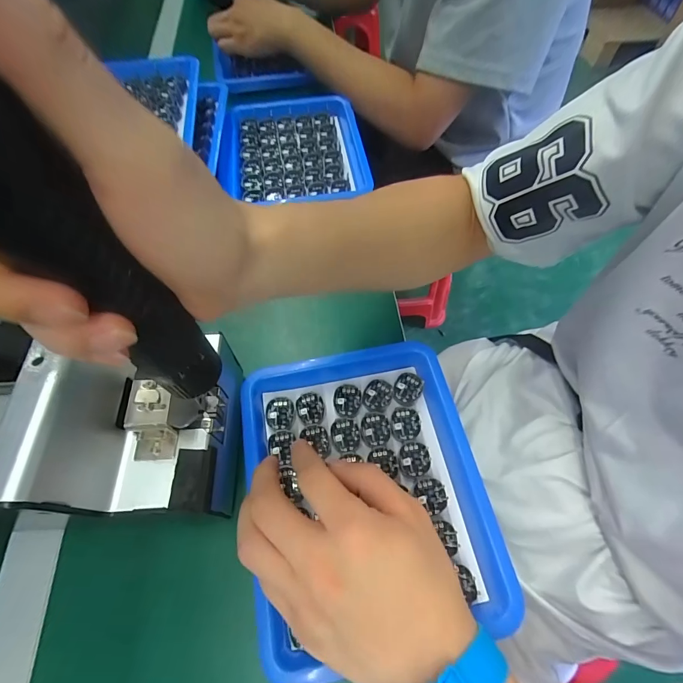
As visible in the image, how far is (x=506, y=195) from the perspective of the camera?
25.8 cm

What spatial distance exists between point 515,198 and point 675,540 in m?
0.239

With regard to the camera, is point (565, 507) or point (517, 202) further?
point (565, 507)

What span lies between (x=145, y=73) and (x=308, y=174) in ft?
0.824

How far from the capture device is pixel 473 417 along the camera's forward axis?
0.402 m

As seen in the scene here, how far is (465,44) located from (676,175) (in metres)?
0.362

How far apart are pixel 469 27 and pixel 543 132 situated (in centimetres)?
29.5

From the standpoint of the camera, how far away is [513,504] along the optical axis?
34.9 cm

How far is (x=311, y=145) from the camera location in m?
0.502

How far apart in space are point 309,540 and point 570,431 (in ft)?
0.924

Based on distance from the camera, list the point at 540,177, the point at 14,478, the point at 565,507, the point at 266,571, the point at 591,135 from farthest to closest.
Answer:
1. the point at 565,507
2. the point at 540,177
3. the point at 591,135
4. the point at 266,571
5. the point at 14,478

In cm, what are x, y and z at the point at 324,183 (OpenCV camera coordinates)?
(-2.1, -19.8, 45.6)

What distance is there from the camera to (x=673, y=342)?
0.236 m

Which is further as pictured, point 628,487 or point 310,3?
point 310,3

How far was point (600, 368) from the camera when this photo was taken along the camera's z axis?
0.289 m

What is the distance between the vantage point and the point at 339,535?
0.182 m

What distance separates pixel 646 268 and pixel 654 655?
1.109 feet

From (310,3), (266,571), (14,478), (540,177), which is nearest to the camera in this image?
(14,478)

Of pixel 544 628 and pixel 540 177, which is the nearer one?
pixel 540 177

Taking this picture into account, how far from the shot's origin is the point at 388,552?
0.179 m

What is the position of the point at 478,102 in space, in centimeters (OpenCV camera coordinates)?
(21.5, -37.3, 56.9)

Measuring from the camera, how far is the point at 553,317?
1234 millimetres

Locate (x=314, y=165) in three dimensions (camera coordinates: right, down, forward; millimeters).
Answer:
(-35, -231, 477)
